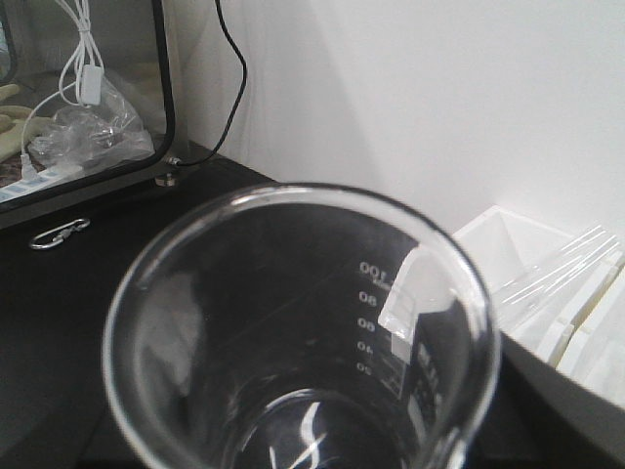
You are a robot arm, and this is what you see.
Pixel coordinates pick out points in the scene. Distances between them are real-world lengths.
How long would a straight line from the spot at (162,308) to the spot at (178,153) be?
32.6 inches

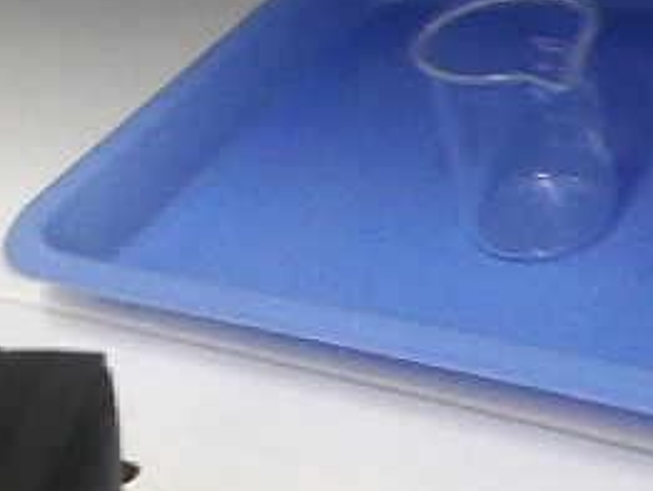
How long would a straight line from the spot at (90,33) to the spot at (90,120) be?
3.8 inches

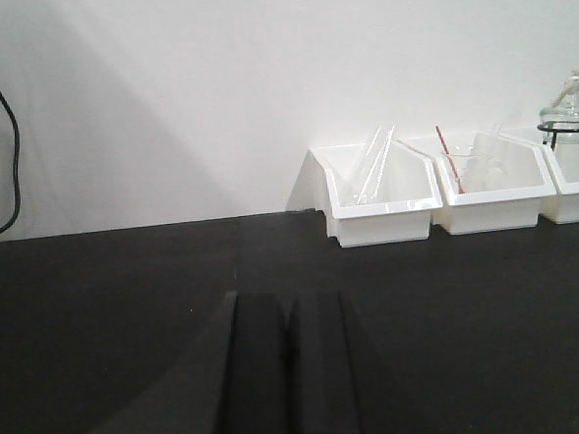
How long would a straight line from the spot at (191,292) to the spot at (241,283) be?
2.5 inches

